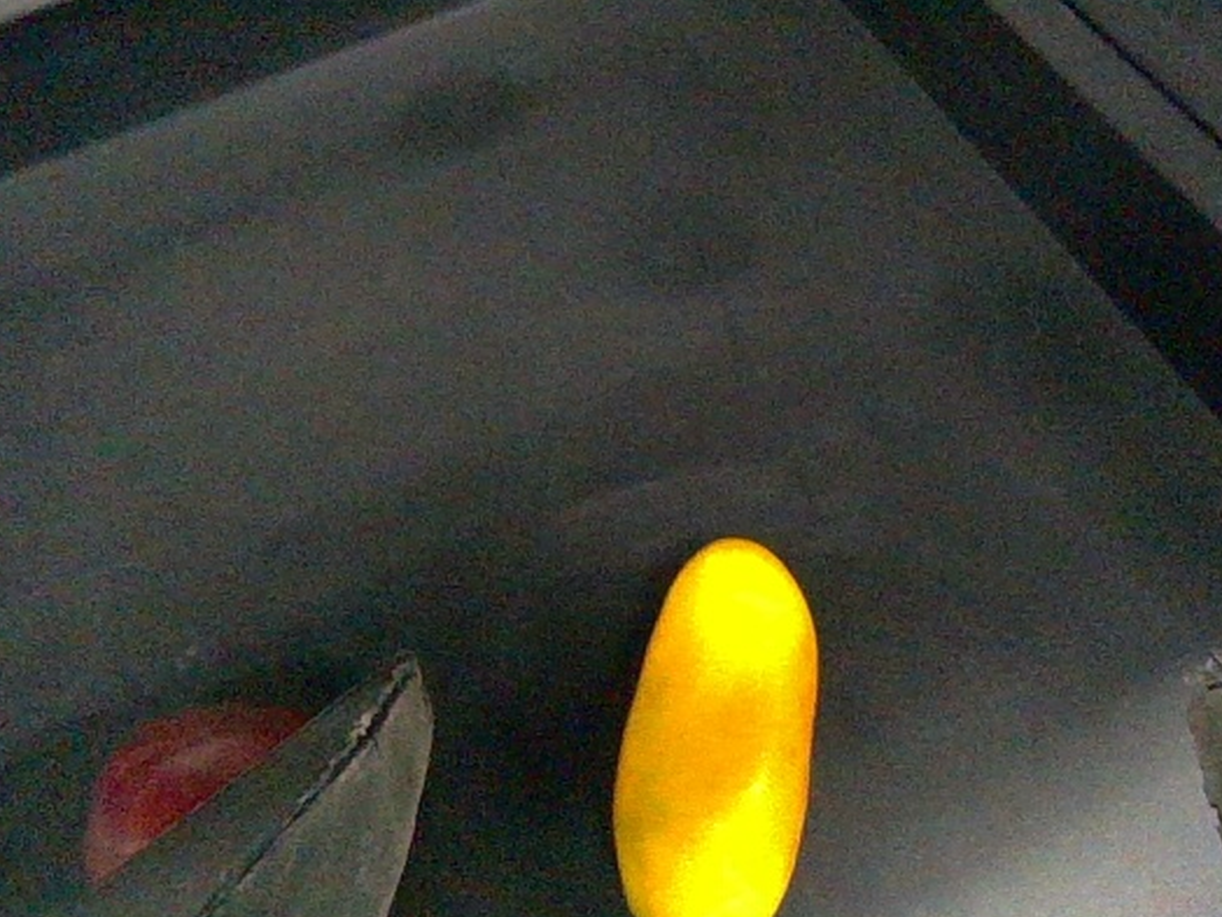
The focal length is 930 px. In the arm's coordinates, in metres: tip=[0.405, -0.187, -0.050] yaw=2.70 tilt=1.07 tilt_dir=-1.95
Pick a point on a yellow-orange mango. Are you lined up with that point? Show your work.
Yellow-orange mango: pixel (714, 750)
Spot straight below the gripper: (812, 902)
Error right in the picture: about -0.025 m
Error up in the picture: about 0.032 m
Picture right, in the arm's axes = (cos(yaw), sin(yaw)) = (cos(2.70), sin(2.70)) = (-0.904, 0.427)
Picture up, in the arm's axes = (-sin(yaw), cos(yaw)) = (-0.427, -0.904)
Move = error right * picture right + error up * picture up = -0.025 * (-0.904, 0.427) + 0.032 * (-0.427, -0.904) = (0.009, -0.040) m
New position = tip + move = (0.405, -0.187) + (0.009, -0.040) = (0.414, -0.227) m
Distance to move = sqrt(0.009^2 + (-0.040)^2) = 0.041 m
Lined up (within 0.02 m)? 0.041 >= 0.02, so no
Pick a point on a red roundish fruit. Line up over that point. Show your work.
Red roundish fruit: pixel (180, 773)
Spot straight below the gripper: (812, 902)
Error right in the picture: about -0.177 m
Error up in the picture: about 0.026 m
Picture right, in the arm's axes = (cos(yaw), sin(yaw)) = (cos(2.70), sin(2.70)) = (-0.904, 0.427)
Picture up, in the arm's axes = (-sin(yaw), cos(yaw)) = (-0.427, -0.904)
Move = error right * picture right + error up * picture up = -0.177 * (-0.904, 0.427) + 0.026 * (-0.427, -0.904) = (0.149, -0.099) m
New position = tip + move = (0.405, -0.187) + (0.149, -0.099) = (0.554, -0.286) m
Distance to move = sqrt(0.149^2 + (-0.099)^2) = 0.179 m
Lined up to begin with (within 0.02 m)? 0.179 >= 0.02, so no
